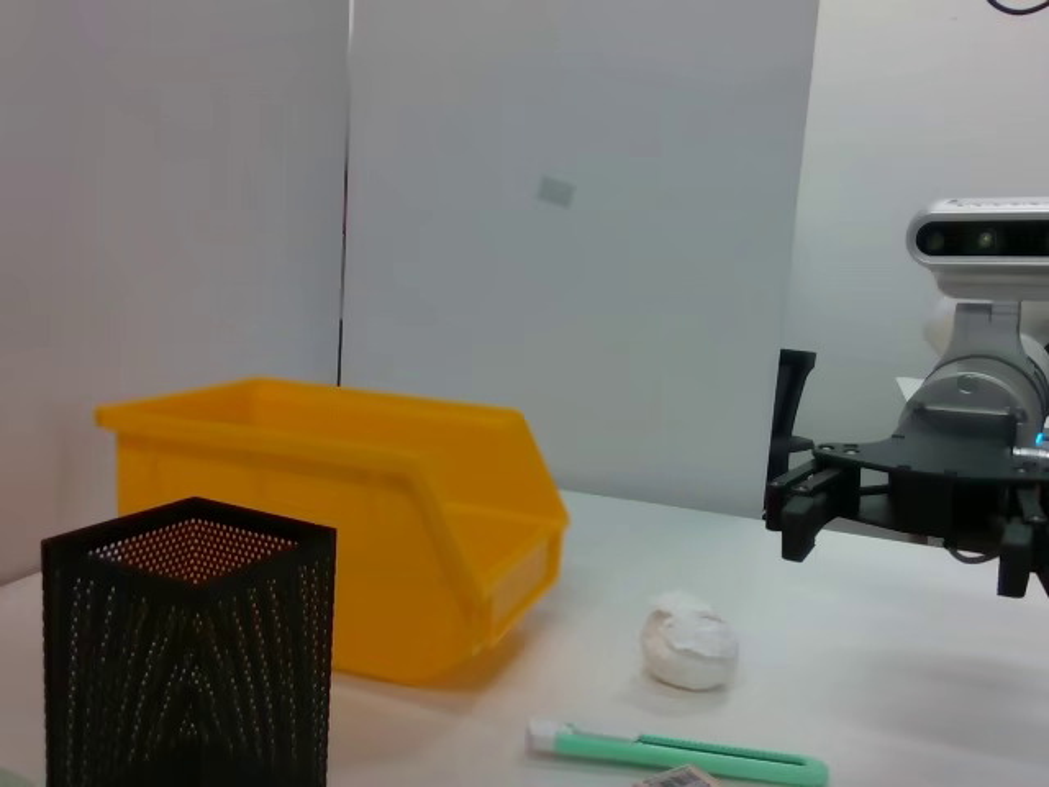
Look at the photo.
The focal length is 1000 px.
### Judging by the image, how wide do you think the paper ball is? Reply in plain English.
The paper ball is roughly 5.0 centimeters across.

